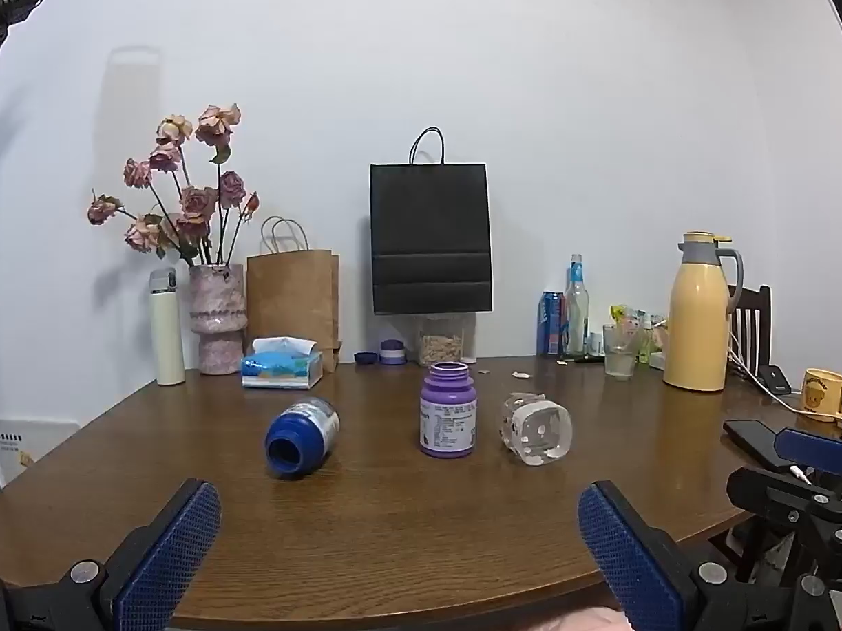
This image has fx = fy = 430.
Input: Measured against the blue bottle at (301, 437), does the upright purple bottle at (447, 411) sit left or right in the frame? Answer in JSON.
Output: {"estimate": "right"}
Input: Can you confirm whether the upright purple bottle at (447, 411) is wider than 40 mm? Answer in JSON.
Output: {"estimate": true}
